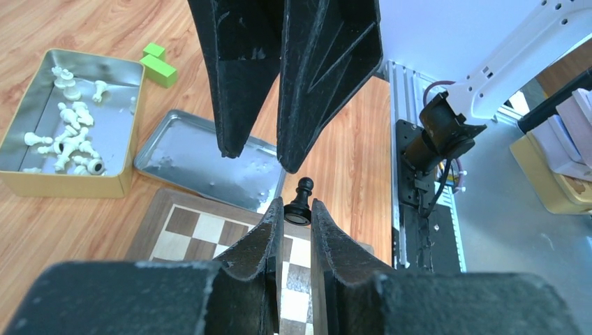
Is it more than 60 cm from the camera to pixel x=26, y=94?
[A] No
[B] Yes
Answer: A
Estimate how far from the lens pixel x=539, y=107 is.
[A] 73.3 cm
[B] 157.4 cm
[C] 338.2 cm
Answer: A
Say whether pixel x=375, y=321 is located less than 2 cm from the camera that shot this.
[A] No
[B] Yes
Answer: A
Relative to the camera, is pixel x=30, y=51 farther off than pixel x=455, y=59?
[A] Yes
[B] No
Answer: B
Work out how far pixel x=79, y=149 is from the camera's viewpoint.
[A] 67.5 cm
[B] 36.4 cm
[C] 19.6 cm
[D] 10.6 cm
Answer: B
